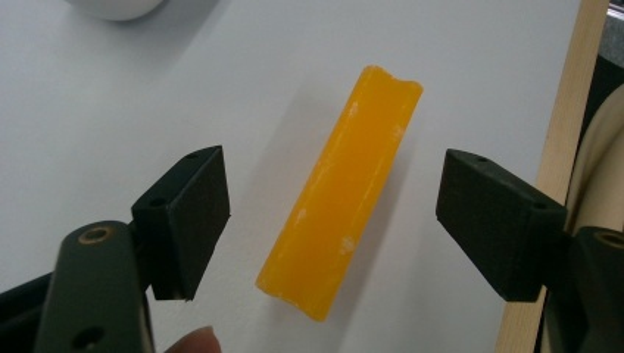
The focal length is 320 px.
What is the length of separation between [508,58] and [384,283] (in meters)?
0.182

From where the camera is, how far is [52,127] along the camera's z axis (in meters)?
0.197

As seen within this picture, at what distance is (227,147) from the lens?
19.5cm

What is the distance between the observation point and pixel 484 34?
230 mm

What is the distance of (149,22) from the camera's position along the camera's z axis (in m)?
0.225

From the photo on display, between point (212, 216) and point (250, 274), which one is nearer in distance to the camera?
point (212, 216)

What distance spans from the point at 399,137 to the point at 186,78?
15.0 cm

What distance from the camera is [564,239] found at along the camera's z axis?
7.3 cm

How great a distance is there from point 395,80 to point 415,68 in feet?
0.289

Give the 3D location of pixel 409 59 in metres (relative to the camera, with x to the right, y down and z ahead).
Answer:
(0.069, -0.081, 0.220)

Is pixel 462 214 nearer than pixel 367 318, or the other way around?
pixel 462 214

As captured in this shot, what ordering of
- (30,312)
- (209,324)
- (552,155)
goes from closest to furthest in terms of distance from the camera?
(30,312) → (209,324) → (552,155)

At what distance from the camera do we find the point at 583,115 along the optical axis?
0.232m

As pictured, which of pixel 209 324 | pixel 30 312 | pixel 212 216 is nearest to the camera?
pixel 30 312

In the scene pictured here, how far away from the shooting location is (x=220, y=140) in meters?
0.196

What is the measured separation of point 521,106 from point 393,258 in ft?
0.450

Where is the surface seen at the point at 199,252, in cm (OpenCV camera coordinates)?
(-2.9, 2.0, 8.4)

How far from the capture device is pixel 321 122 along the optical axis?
202 millimetres

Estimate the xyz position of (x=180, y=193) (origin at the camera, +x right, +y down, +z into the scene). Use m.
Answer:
(-0.031, 0.004, 0.077)

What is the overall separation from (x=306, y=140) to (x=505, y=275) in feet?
0.452

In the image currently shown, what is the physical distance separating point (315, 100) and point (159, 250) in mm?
154

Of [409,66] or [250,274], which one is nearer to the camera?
[250,274]

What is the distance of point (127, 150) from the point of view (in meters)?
0.193
